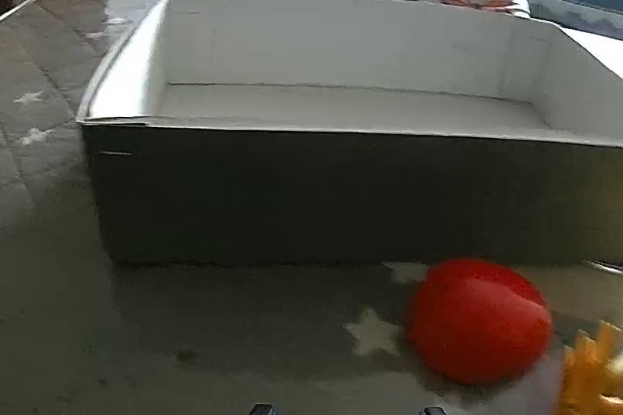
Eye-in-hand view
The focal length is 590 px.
Input: If you guide a person sharing the camera's view toward the red ball by clock directions, with 12 straight ahead, is it closer to 9 o'clock or 3 o'clock?
A) 9 o'clock
B) 3 o'clock
Output: B
Input: Which way, right or left, should you tell someone standing behind the camera and facing the same way to turn so the red ball is straight ahead?
A) left
B) right
Output: B
